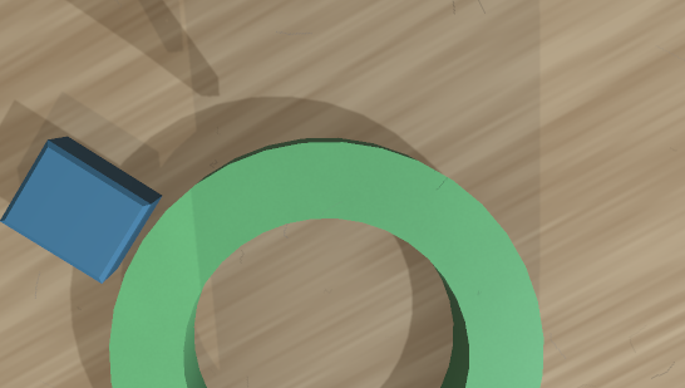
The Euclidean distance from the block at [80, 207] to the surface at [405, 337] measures 10.0 centimetres.
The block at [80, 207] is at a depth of 22.3 centimetres.
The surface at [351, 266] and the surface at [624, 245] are 7.9 centimetres apart.
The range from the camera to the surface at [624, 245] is 25.5 centimetres.
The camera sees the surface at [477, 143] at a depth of 24.9 centimetres.
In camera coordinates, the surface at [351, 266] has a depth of 25.1 centimetres.
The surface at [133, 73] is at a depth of 24.2 centimetres.
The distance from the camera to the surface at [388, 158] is 22.4 centimetres.
